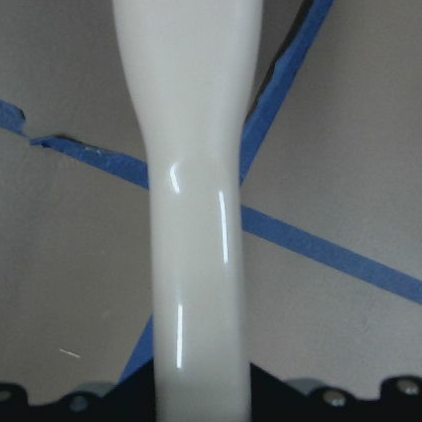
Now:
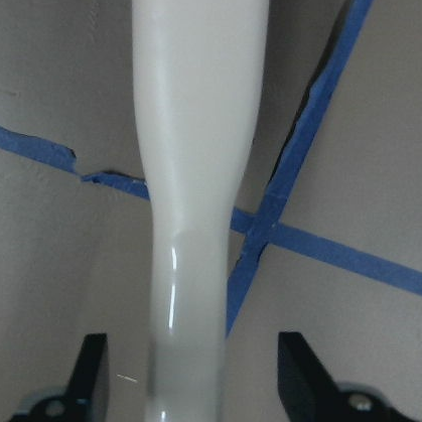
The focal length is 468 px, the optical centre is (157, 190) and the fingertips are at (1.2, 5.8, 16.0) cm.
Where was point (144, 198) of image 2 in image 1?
[96, 167]
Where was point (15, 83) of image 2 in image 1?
out of view
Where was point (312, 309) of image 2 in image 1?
[262, 292]
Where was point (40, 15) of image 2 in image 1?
out of view
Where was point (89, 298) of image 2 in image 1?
[33, 271]
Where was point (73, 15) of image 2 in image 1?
out of view
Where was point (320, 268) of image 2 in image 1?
[272, 250]
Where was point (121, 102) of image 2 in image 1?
[77, 62]
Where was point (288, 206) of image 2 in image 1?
[244, 185]
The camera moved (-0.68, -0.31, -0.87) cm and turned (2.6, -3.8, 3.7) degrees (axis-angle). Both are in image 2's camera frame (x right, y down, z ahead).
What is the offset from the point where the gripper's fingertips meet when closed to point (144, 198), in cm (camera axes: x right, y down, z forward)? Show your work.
In image 1: (96, 167)
Lens distortion: small
Corrected for the turn = (96, 167) rotated by (-2.6, 3.8, -3.7) degrees = (127, 191)
Parallax in x = 127 − 144 = -17 px
Pixels from centre = 127 − 157 = -30 px
Depth = (focal length × move right − pixels from centre × move ahead) / parallax = (468 × (-0.68) − (-30) × (-0.87)) / (-17) = (-318.24 − 26.1) / (-17) = -344.34 / (-17) = 20.3 cm
Right of the camera = (x − centre x) × depth / focal length = (144 − 157) × 20.3 / 468 = -0.6 cm
Down from the camera = (y − centre y) × depth / focal length = (198 − 190) × 20.3 / 468 = 0.3 cm
Offset = (right, down, depth) − fingertips = (-0.6, 0.3, 20.3) − (1.2, 5.8, 16.0) = (-1.8, -5.5, 4.3) cm
Is that point where the fingertips would close? no
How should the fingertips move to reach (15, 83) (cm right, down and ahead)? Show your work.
In image 1: out of view, so can't triangulate
Depth by eye ≈ 18.8 cm
Right of the camera = (x − centre x) × depth / focal length = (15 − 157) × 18.8 / 468 = -5.7 cm
Down from the camera = (y − centre y) × depth / focal length = (83 − 190) × 18.8 / 468 = -4.3 cm
Offset = (right, down, depth) − fingertips = (-5.7, -4.3, 18.8) − (1.2, 5.8, 16.0) = (-6.9, -10.1, 2.8) cm
Is that point where the fingertips would close? no
